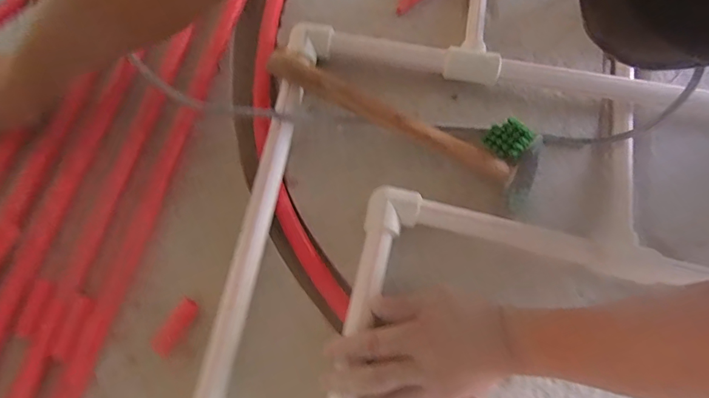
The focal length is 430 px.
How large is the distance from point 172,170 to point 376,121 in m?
0.226

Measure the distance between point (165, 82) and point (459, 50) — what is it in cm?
33.3

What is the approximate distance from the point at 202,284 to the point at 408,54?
340 millimetres

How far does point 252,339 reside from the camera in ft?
1.311

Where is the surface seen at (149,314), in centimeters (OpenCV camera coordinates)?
(-20.3, 11.4, 42.0)

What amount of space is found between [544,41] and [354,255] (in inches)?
14.67

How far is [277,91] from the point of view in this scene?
1.568 feet

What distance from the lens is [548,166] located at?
1.574 feet

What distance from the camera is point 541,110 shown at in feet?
1.609

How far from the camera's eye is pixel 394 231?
423 mm

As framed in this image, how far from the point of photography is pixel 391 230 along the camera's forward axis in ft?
1.380

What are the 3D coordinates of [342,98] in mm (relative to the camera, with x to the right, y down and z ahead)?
(-12, -106, 449)

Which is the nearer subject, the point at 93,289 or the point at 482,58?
the point at 93,289

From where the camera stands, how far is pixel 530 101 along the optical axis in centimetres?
49.2

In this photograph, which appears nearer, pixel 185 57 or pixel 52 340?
pixel 52 340

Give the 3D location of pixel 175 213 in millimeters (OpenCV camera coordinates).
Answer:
(-190, 16, 451)

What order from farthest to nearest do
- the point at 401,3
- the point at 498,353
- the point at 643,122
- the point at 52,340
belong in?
the point at 401,3 → the point at 643,122 → the point at 52,340 → the point at 498,353

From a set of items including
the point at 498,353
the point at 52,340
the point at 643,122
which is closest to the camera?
the point at 498,353

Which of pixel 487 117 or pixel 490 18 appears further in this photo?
pixel 490 18

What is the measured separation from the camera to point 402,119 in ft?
1.500

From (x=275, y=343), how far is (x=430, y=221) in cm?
19.1

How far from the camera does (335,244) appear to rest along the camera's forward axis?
461 millimetres

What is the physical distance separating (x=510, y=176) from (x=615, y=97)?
6.05 inches
